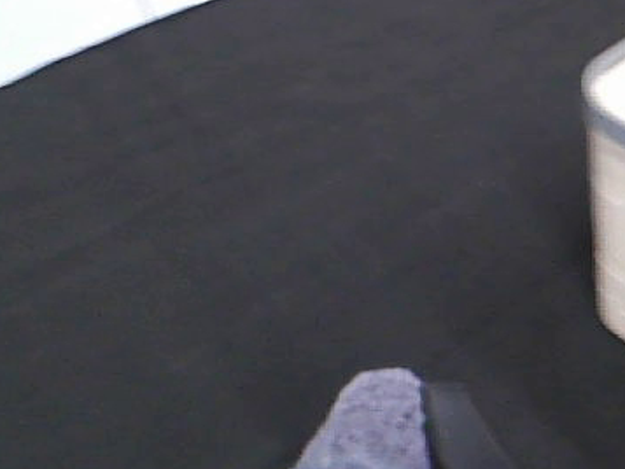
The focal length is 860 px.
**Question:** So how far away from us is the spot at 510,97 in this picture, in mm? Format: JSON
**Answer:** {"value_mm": 837}

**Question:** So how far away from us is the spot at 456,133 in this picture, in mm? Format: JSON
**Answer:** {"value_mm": 810}

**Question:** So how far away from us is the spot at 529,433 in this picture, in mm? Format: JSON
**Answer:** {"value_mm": 579}

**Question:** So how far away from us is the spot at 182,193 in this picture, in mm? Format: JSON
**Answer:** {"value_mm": 813}

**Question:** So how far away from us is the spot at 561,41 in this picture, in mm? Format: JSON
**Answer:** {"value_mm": 890}

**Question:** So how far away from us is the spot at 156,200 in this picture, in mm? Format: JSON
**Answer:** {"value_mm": 813}

